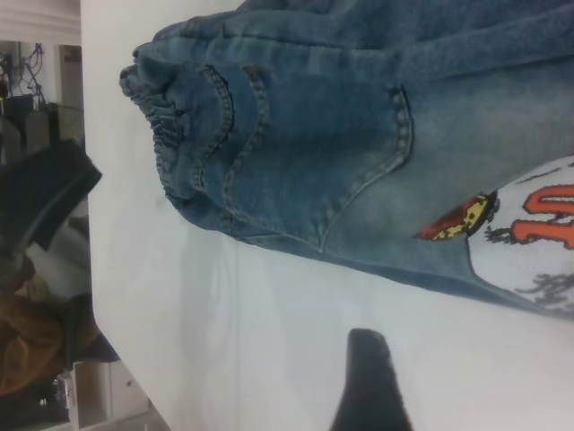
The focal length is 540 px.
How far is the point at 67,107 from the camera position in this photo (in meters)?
1.498

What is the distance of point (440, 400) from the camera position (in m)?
0.287

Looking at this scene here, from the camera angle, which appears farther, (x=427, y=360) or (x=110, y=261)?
(x=110, y=261)

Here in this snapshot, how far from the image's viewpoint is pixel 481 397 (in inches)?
10.47

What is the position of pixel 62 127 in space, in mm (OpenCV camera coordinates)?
(-596, -252, 1494)

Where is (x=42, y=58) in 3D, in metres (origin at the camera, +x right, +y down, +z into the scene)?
(-0.698, -0.472, 1.606)

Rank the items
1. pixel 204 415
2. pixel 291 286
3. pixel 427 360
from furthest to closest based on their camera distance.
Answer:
1. pixel 204 415
2. pixel 291 286
3. pixel 427 360

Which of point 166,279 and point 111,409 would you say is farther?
point 111,409

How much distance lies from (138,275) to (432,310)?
473mm

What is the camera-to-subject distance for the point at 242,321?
46.6 centimetres

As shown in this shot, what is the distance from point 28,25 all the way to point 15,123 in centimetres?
135.4

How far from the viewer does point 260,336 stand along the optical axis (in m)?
0.441

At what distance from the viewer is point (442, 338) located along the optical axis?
283 millimetres

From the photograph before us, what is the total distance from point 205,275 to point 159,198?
0.432ft

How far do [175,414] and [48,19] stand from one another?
1.896 feet

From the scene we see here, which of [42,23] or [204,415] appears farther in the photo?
[42,23]

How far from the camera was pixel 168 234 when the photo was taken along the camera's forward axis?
59.4 centimetres

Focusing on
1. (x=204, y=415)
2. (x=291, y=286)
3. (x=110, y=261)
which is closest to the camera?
(x=291, y=286)

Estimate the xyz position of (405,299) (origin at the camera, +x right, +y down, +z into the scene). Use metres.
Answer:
(0.068, 0.044, 0.303)

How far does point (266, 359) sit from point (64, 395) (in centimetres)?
282.4

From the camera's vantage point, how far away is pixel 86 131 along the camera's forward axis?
2.661ft

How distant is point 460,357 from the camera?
0.901ft

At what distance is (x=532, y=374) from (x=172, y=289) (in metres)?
0.419
